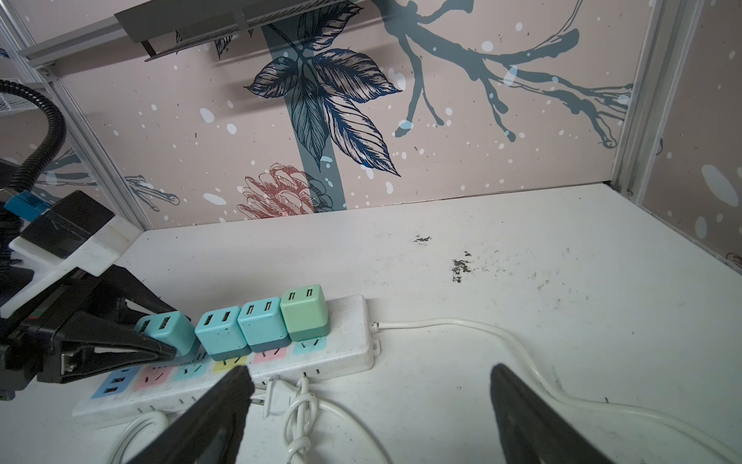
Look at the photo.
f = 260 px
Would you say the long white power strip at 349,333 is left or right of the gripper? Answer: Left.
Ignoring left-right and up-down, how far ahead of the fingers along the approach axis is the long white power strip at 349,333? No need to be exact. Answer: About 5 inches.
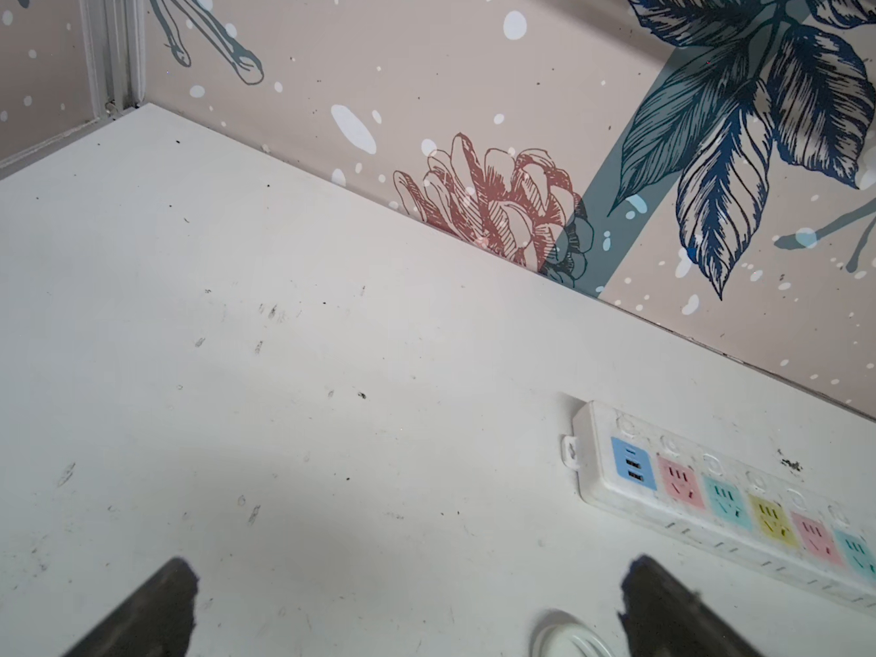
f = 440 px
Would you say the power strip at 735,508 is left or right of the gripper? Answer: Right.
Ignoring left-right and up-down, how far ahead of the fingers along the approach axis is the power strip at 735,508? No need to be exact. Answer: About 7 inches.
